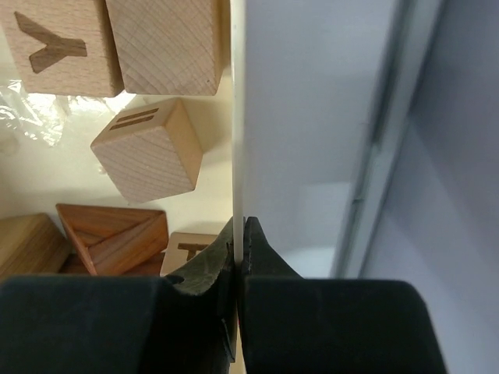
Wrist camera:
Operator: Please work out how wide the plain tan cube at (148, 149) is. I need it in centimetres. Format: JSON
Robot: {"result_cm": 4.5}
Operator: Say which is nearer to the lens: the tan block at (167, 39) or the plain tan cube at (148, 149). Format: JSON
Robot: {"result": "tan block"}
